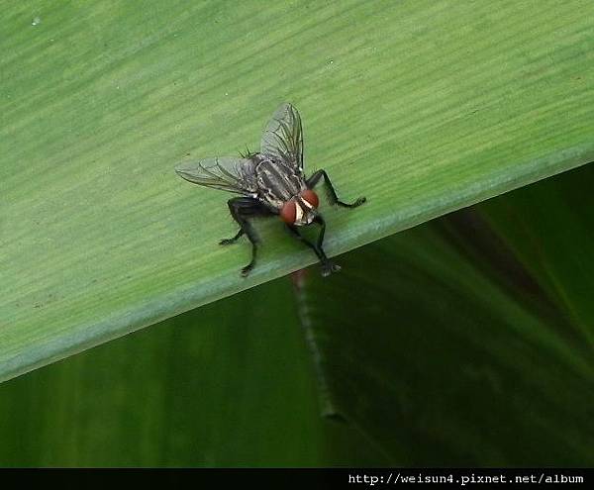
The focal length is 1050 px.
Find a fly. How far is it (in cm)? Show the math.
Pixel: (270, 185)
Edges: (215, 157), (340, 268)
Span in pixels = √((340 − 215)² + (268 − 157)²) = 167 px
Actual span ≈ 1.2 cm
Distance = focal length × actual span / span in pixels = 1050 × 1.2 / 167 = 7.5 cm
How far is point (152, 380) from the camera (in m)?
0.09
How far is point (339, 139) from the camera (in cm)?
7.0
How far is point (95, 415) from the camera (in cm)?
9.1
